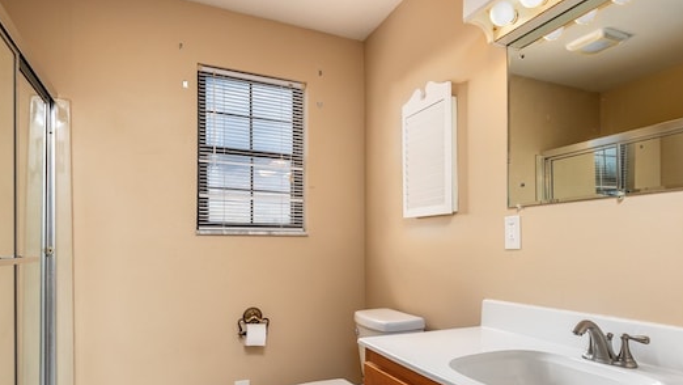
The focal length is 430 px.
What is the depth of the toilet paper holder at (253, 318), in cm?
242.6
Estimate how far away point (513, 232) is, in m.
1.58
